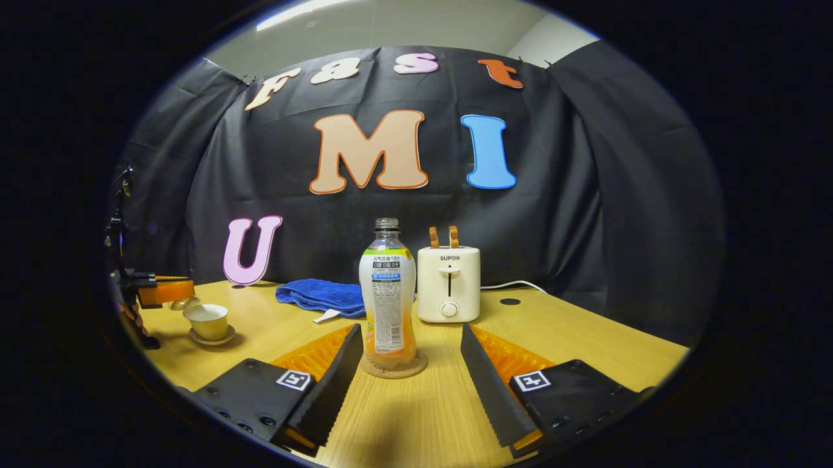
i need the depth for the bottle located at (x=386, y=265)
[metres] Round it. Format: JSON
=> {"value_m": 0.22}
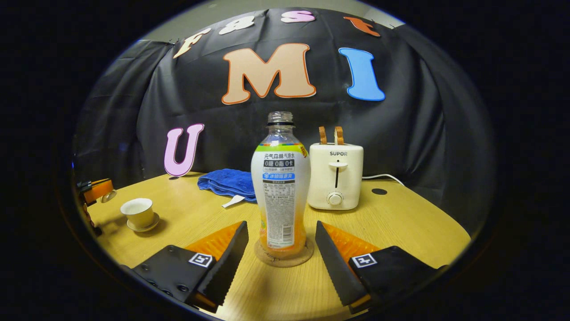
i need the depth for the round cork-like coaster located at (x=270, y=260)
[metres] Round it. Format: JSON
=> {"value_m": 0.17}
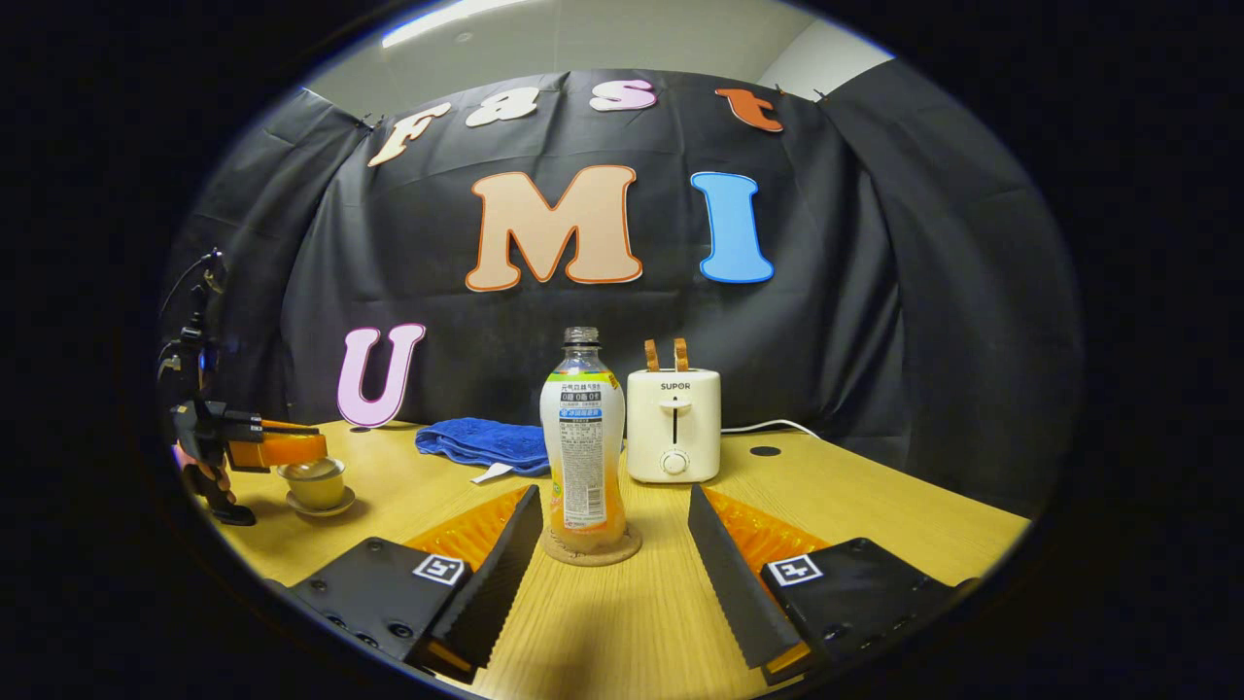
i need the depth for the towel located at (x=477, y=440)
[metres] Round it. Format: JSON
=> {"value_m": 0.52}
